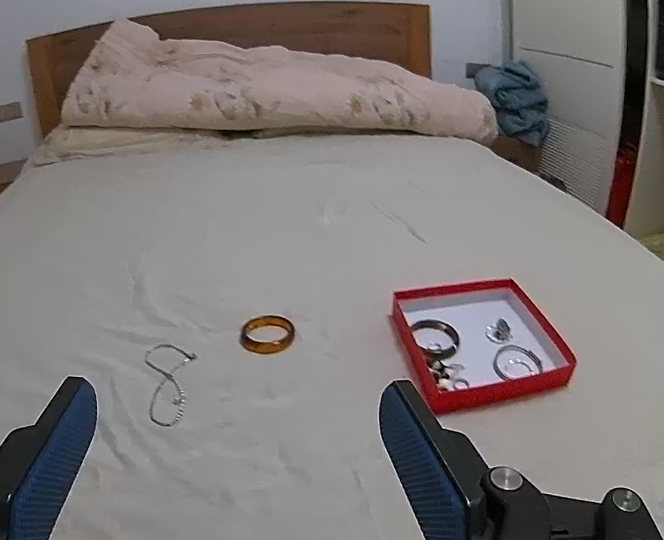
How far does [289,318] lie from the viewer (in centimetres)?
65.3

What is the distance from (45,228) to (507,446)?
1025 mm

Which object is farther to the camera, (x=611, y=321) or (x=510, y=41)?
(x=510, y=41)

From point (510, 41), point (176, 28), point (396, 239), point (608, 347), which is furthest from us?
point (510, 41)

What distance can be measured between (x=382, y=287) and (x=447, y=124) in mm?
1093

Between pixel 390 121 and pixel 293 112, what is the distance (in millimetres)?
347

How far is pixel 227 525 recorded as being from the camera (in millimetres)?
365

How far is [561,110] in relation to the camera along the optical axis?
70.59 inches

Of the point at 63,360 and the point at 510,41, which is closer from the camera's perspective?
the point at 63,360

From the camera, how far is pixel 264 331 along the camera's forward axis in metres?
0.62

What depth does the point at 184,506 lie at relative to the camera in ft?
1.24

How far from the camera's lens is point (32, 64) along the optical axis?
1.53 metres

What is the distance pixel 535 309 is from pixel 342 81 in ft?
4.10

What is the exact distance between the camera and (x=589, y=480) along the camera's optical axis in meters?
0.40

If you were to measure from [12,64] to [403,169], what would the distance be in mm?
1752

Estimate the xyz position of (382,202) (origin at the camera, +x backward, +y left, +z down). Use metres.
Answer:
(-1.050, -0.120, -0.153)

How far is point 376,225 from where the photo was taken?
93.5 cm

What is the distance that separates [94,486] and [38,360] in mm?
250

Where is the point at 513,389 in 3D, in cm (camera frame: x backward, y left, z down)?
(-50.6, -22.3, 14.0)

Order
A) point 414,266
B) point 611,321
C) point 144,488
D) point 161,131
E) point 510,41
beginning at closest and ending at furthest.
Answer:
1. point 144,488
2. point 611,321
3. point 414,266
4. point 161,131
5. point 510,41

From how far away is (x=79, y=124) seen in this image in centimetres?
143.2

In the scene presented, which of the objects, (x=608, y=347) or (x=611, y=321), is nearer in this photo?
(x=608, y=347)

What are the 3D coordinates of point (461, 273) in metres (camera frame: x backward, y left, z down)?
(-0.777, -0.227, 0.006)
